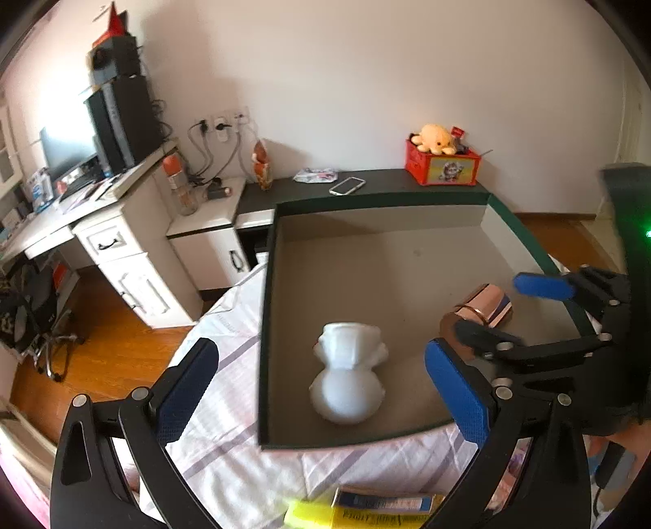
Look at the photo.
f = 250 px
**Question:** Depth of the striped bed sheet seen at column 228, row 326 from the viewer (mm)?
**Answer:** 222

**Question:** the shiny rose-gold can seen at column 484, row 305 vs the phone seen at column 346, row 186, which is further away
**Answer:** phone

**Question:** Which sits closer to the camera, the white rabbit-like figurine seen at column 346, row 379 or the spot at pixel column 338, row 172, in this frame?
**Answer:** white rabbit-like figurine seen at column 346, row 379

**Question:** What's the front-to-back distance from the spot at pixel column 368, row 386 to the plush toy seen at column 434, row 139, relative to the camera (mm)?
**Answer:** 741

**Question:** What's the z-distance of the spot at pixel column 194, row 204 from the camera (mm)?
**Answer:** 914

**Question:** Taking depth into account, what's the distance between the phone seen at column 346, row 186 and the shiny rose-gold can seen at column 484, row 305 (mm)?
**Answer:** 940

